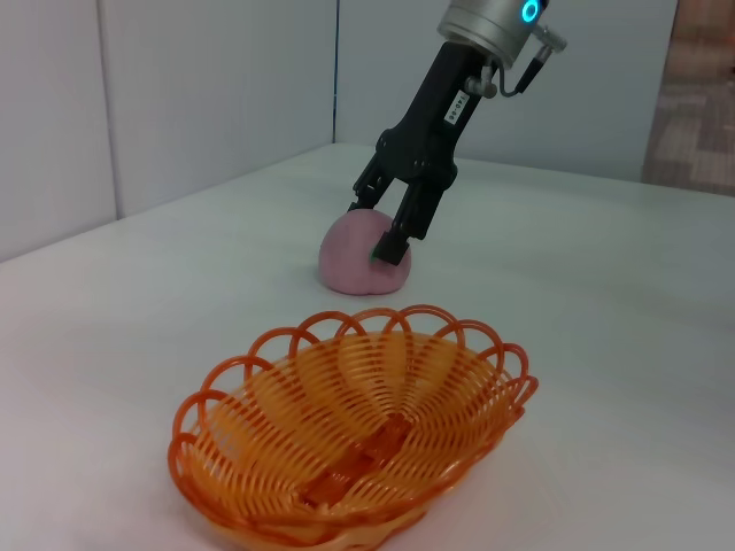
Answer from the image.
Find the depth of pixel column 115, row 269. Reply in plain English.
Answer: About 497 mm from the camera.
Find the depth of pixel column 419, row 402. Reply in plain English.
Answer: About 340 mm from the camera.
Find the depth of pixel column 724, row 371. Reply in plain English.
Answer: About 403 mm from the camera.
